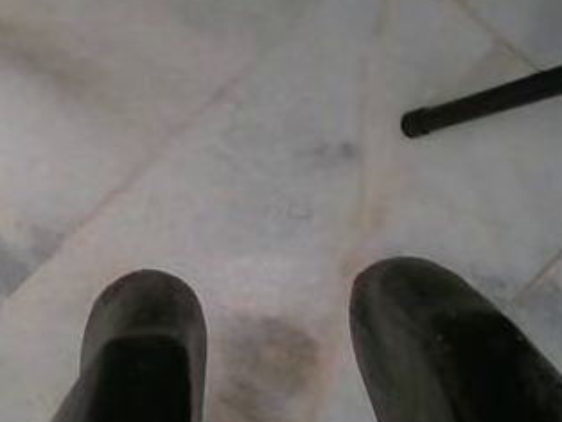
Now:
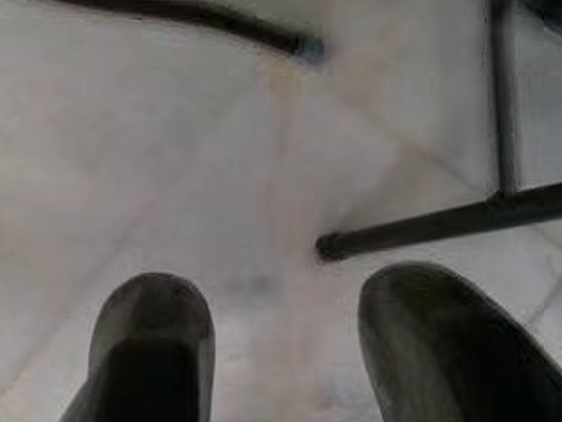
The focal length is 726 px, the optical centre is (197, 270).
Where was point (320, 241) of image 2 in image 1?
[406, 117]
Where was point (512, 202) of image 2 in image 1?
out of view
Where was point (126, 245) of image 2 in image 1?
[220, 99]
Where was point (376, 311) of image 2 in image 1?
on the gripper
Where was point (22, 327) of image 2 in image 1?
[111, 164]
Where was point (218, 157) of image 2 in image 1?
[316, 30]
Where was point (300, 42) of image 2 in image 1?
out of view
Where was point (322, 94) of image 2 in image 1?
out of view
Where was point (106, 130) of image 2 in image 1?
out of view
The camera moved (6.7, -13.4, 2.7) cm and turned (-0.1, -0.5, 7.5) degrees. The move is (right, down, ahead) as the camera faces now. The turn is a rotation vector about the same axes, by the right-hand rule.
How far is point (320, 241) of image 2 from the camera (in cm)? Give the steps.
In image 1: (406, 117)
Lens distortion: small
Without the rotation = (406, 117) rotated by (0.1, 0.5, -7.5) degrees = (391, 89)
Parallax in y = 89 - 241 = -152 px
Pixels from centre = 89 - 270 = -181 px
Depth = (focal length · move down - pixels from centre · move ahead) / parallax = (726 · (-13.4) - (-181) · 2.7) / (-152) = (-9728.4 - (-488.7)) / (-152) = -9239.7 / (-152) = 60.8 cm
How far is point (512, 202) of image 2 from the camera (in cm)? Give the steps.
In image 1: out of view, so can't triangulate
Estimated depth ≈ 44.8 cm
